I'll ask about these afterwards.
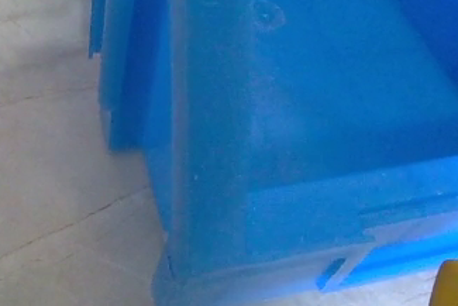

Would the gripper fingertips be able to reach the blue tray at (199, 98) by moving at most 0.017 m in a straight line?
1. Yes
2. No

2. No

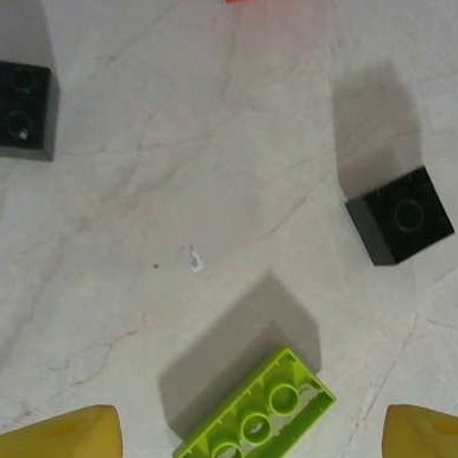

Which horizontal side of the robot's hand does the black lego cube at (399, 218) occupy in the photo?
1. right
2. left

1. right

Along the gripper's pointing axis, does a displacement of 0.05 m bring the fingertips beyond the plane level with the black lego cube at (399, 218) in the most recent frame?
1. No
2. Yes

1. No

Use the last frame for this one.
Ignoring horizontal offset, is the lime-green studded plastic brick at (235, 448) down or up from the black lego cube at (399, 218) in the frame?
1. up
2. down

2. down

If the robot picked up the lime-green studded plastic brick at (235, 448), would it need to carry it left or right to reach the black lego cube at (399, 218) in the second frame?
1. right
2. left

1. right

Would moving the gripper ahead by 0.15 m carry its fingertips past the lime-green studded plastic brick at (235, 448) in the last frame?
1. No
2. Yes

2. Yes

